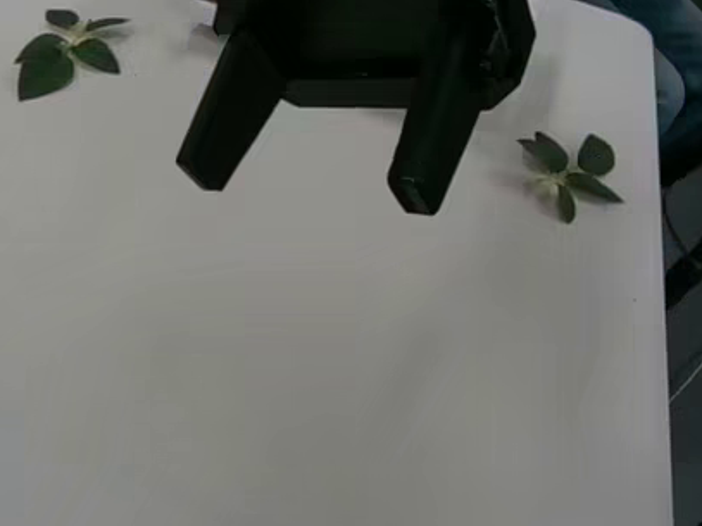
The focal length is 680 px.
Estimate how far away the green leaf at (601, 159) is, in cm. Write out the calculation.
Real size ~ 3.7 cm
Endpoints: (581, 149), (613, 165)
Apparent size = sqrt((613 - 581)**2 + (165 - 149)**2) = 36 px
Distance = focal length * real size / apparent size = 680 * 3.7 / 36 = 69.9 cm
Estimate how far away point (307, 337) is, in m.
0.479
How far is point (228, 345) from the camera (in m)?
0.464
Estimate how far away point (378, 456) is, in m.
0.424
